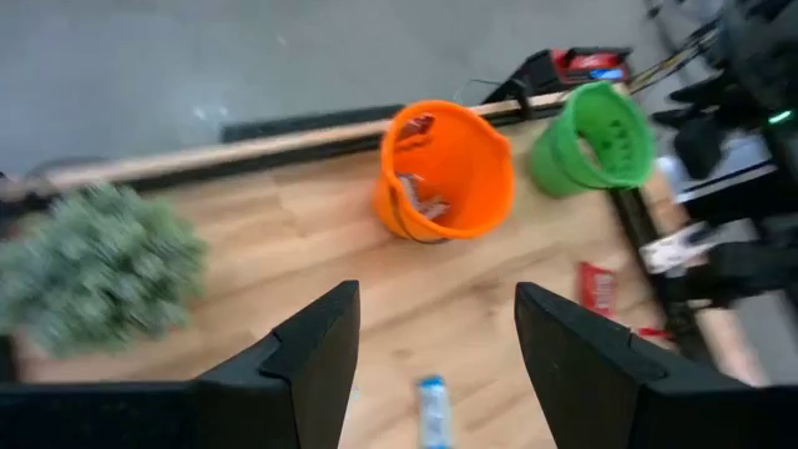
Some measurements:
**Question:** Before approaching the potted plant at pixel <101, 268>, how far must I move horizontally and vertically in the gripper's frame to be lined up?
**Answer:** left by 24.2 cm / down by 7.9 cm

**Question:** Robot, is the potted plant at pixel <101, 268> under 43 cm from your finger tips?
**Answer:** yes

